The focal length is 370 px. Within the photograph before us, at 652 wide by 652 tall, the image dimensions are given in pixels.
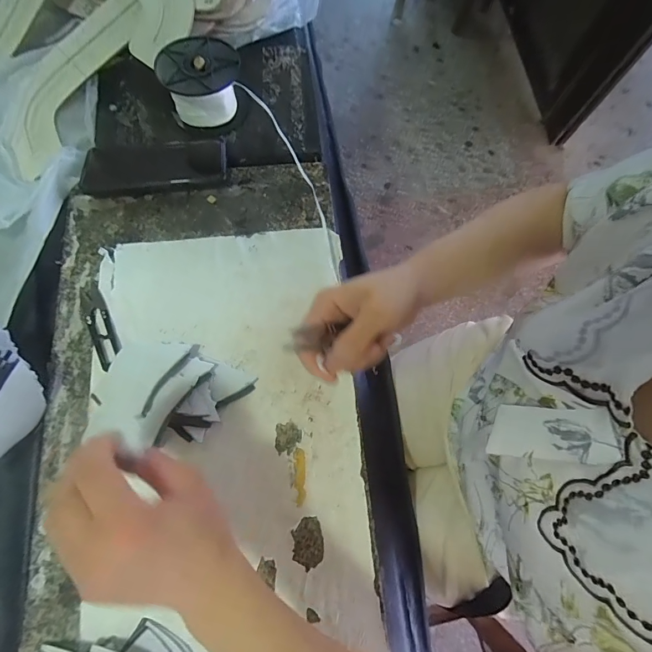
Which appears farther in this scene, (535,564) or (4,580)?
(4,580)

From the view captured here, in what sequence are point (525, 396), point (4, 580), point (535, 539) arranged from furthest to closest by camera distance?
point (4, 580)
point (525, 396)
point (535, 539)

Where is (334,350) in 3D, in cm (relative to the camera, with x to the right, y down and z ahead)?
(0.6, 1.8, 27.5)

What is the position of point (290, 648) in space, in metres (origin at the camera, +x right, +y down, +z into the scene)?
(-0.021, 0.195, 0.224)

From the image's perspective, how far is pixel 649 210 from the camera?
23.4 cm

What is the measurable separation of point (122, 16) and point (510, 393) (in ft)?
2.052

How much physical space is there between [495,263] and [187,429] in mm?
333

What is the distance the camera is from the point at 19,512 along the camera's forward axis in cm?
35.6

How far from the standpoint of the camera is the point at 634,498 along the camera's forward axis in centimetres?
18.4

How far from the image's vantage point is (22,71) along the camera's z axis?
465mm

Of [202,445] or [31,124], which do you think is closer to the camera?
[202,445]

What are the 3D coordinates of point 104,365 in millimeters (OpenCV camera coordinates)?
(-220, 39, 369)

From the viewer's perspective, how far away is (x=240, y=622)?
0.218 meters

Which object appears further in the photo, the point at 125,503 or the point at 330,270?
the point at 330,270

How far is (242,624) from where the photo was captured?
0.717ft

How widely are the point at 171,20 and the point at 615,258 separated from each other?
1.796ft

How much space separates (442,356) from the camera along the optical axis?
52.1 centimetres

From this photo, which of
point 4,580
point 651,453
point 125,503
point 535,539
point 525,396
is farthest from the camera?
point 4,580

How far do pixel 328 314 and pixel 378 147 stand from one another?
4.568 feet

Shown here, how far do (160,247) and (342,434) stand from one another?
284mm

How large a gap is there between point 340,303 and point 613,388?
0.566ft

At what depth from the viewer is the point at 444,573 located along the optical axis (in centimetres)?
45.5

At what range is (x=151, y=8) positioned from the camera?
1.514 feet
